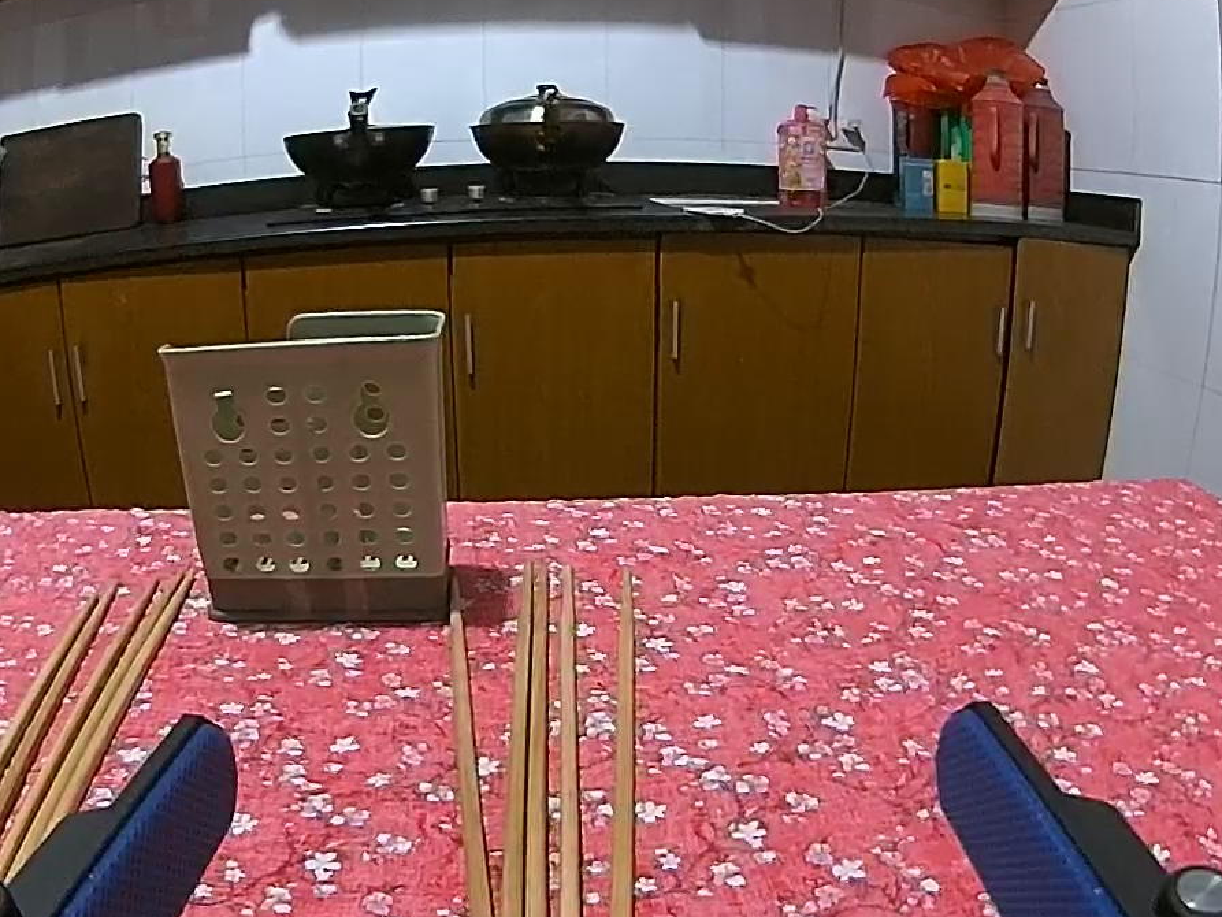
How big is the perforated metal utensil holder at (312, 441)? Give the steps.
Actual span ≈ 15.9 cm
Opposite edges: (303, 315), (308, 620)
Apparent span = √((308 − 303)² + (620 − 315)²) = 305 px
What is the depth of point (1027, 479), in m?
1.832
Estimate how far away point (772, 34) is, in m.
1.960
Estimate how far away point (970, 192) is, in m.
1.875
